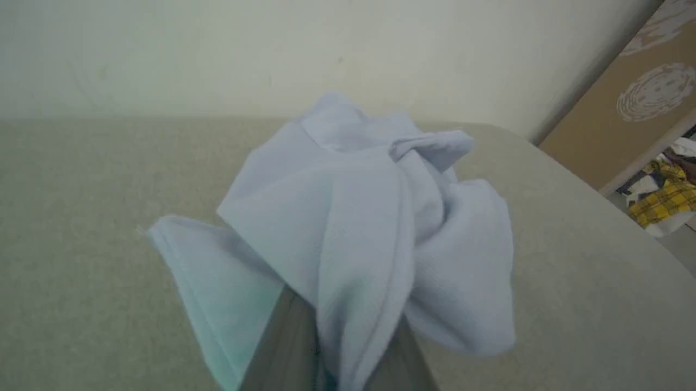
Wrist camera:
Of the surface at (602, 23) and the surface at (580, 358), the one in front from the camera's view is the surface at (580, 358).
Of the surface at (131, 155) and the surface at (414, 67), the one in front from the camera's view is the surface at (131, 155).
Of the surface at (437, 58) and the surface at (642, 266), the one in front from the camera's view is the surface at (642, 266).
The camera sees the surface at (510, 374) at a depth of 17.4 centimetres.
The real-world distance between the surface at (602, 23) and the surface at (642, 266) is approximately 76.2 centimetres.
